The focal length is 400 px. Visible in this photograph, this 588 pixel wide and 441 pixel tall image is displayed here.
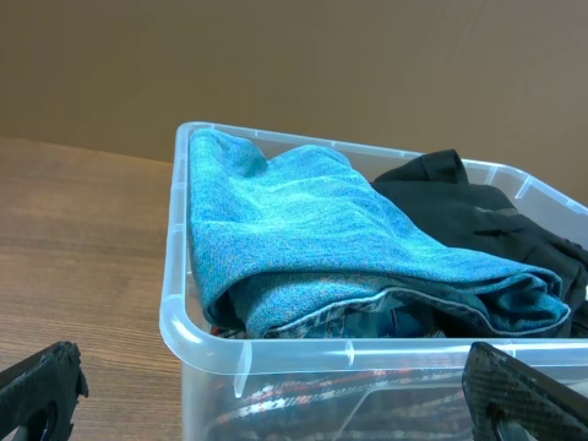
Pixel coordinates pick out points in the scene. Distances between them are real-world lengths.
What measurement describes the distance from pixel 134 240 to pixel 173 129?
22.8 centimetres

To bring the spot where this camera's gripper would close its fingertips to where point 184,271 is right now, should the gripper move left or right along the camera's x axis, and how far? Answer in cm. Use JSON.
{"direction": "left", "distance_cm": 4.4}

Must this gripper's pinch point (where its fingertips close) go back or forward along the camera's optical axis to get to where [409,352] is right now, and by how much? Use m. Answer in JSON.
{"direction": "forward", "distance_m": 0.063}

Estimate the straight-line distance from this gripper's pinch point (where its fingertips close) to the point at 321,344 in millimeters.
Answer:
60

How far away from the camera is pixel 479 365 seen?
0.297 ft

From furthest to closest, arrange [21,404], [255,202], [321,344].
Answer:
[255,202], [321,344], [21,404]

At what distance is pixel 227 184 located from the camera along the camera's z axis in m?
0.269

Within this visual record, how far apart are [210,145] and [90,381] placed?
0.613ft

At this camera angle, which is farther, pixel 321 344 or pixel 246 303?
pixel 246 303

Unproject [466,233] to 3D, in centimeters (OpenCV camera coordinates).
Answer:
(13.5, 1.0, 31.8)

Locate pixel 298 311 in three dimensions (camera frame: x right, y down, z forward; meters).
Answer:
(0.002, 0.040, 0.176)

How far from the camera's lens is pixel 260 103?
56.8cm

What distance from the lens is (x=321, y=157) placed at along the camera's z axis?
345 millimetres

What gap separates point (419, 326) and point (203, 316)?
0.116 meters

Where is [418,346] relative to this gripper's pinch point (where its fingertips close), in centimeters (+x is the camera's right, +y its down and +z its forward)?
(5.5, 1.7, 6.6)

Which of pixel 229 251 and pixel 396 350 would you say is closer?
pixel 396 350

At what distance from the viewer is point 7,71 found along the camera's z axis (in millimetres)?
517

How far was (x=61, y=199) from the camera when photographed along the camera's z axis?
0.448 metres

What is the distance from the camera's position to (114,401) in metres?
0.252

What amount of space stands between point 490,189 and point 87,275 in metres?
0.391

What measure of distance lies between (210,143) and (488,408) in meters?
0.263

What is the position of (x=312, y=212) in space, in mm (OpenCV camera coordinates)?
(11, -5, 248)

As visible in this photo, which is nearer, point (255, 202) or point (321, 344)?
point (321, 344)

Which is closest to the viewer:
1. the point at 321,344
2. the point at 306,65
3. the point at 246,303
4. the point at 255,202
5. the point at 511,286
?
the point at 321,344

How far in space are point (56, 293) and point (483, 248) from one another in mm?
343

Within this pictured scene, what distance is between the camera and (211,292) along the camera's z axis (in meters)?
0.185

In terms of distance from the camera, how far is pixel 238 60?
0.535m
